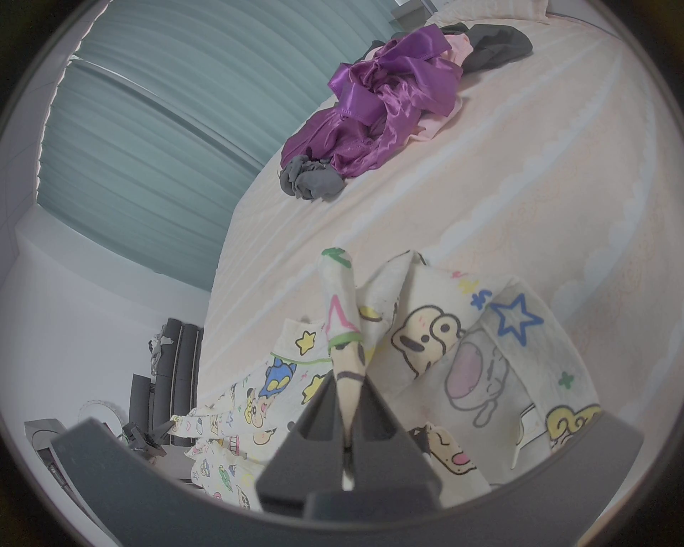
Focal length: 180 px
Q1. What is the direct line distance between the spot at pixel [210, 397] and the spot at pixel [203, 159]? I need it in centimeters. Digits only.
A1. 156.8

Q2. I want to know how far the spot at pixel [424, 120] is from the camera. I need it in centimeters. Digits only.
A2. 15.5

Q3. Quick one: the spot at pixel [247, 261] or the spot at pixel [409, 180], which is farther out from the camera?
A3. spot at pixel [247, 261]

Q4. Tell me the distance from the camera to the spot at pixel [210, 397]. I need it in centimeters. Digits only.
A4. 30.6

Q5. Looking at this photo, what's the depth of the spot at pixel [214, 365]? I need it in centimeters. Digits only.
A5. 33.4

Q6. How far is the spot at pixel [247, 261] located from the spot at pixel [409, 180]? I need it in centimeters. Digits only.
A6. 37.6

